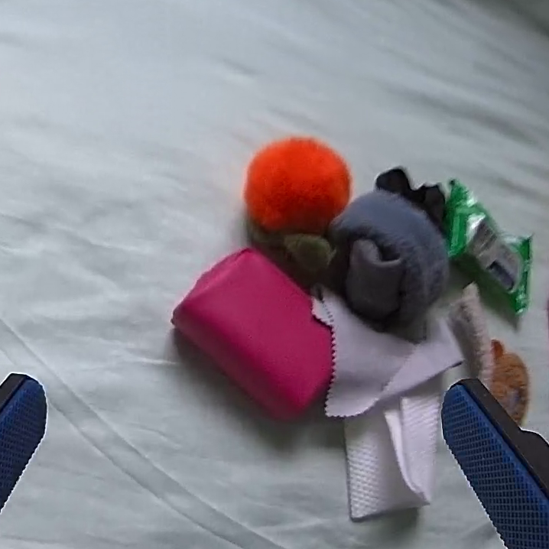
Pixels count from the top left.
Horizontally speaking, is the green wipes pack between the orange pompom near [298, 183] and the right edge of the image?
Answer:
Yes
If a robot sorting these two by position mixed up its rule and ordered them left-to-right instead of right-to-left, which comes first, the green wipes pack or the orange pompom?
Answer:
The orange pompom
